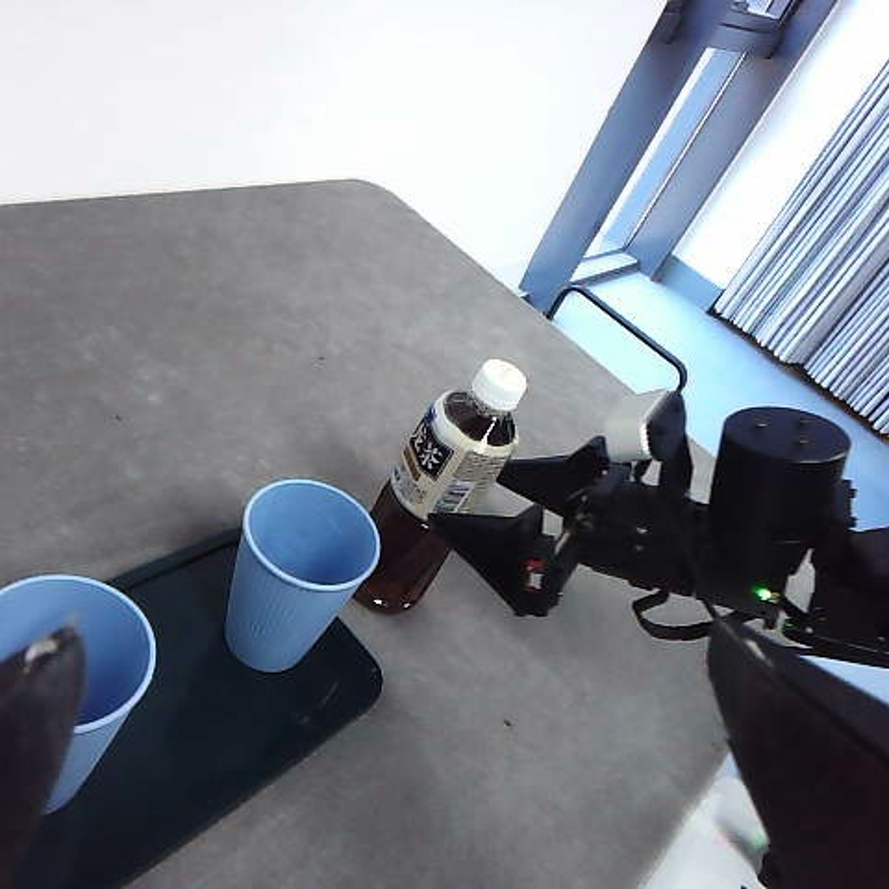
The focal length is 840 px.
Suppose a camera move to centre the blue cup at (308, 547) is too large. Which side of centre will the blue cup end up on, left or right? Right
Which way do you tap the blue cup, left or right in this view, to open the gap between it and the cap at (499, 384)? Left
